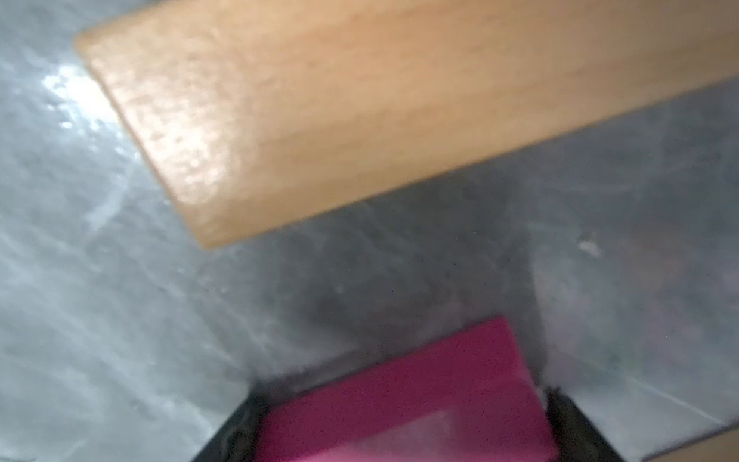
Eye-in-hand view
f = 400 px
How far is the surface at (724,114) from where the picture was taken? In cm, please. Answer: 6.5 centimeters
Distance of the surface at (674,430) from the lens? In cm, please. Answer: 11.1 centimeters
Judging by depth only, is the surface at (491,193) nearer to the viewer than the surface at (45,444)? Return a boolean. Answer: true
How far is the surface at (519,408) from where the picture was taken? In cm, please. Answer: 7.9 centimeters
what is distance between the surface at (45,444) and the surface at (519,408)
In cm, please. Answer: 10.8 centimeters
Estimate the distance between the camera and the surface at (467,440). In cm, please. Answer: 8.4 centimeters
